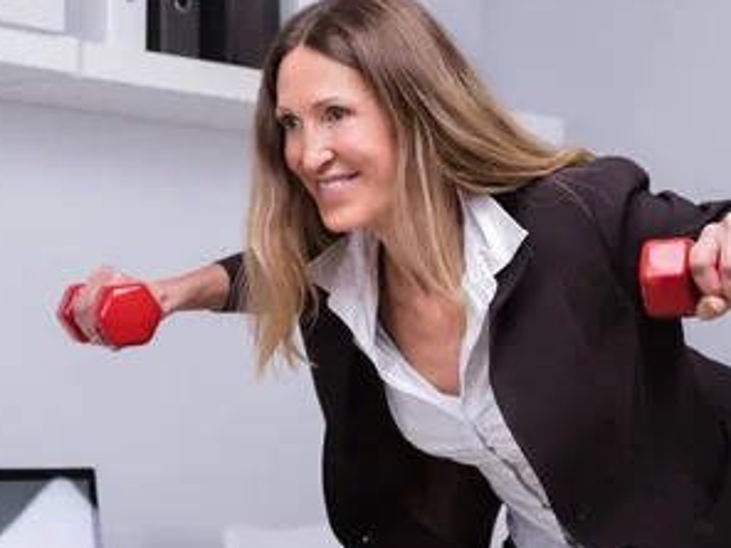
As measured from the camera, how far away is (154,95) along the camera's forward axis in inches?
128

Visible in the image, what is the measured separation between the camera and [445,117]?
1.96m

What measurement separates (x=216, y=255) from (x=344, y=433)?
5.13ft

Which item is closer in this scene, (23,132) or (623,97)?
(23,132)

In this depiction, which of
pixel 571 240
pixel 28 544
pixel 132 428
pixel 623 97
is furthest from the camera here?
pixel 623 97

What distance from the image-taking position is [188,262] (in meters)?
3.62

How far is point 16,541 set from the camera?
116 inches

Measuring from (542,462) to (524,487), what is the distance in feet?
0.47

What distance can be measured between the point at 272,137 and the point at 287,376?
66.9 inches

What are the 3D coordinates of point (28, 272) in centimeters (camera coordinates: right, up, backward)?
(-57, 0, -334)

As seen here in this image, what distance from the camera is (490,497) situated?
2.21m

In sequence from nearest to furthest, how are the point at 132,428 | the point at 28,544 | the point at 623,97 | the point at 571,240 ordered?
1. the point at 571,240
2. the point at 28,544
3. the point at 132,428
4. the point at 623,97

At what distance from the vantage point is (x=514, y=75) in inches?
170

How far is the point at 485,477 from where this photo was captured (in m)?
2.19

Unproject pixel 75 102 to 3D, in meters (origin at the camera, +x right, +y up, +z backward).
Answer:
(-0.49, 0.29, -3.34)

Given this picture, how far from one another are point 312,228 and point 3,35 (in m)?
0.98

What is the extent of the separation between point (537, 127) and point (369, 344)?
1943 mm

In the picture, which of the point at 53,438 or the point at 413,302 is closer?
the point at 413,302

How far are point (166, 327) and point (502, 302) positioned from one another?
5.65 ft

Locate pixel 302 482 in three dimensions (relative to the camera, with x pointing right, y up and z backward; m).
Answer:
(-0.12, -0.40, -3.80)

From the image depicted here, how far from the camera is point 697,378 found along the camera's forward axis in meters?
2.09

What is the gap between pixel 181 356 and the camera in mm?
3591

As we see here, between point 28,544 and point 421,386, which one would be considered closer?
point 421,386
